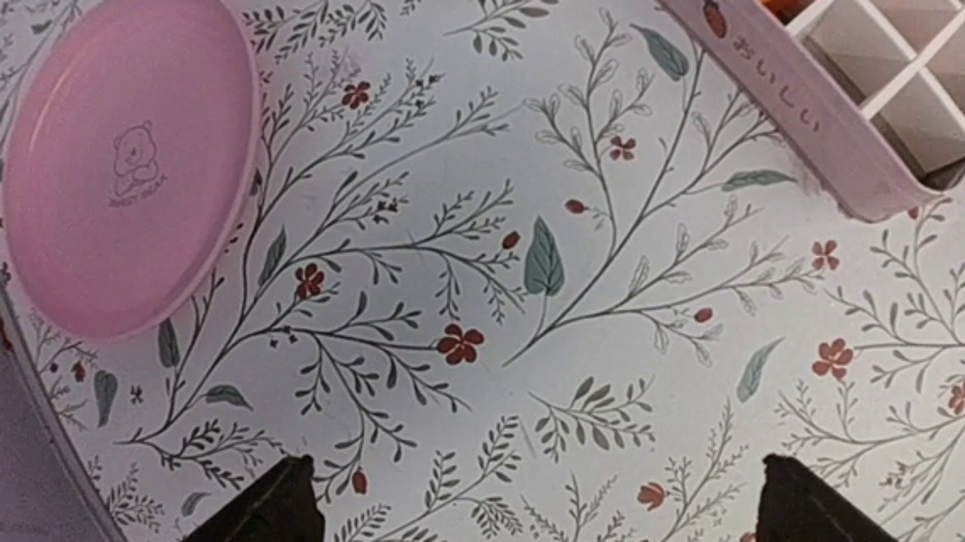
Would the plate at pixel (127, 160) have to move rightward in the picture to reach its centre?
yes
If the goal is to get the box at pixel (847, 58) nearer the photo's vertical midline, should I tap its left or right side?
right
